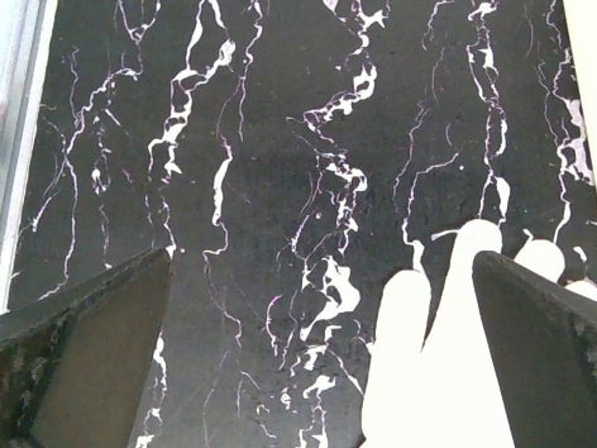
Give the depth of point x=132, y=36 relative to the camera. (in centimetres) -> 38.2 cm
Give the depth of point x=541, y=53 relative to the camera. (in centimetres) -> 34.4 cm
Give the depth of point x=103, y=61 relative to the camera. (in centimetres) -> 38.2 cm
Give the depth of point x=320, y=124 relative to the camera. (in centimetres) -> 35.6 cm
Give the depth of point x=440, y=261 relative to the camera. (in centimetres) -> 33.5 cm
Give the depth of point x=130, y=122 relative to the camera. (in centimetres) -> 37.3 cm
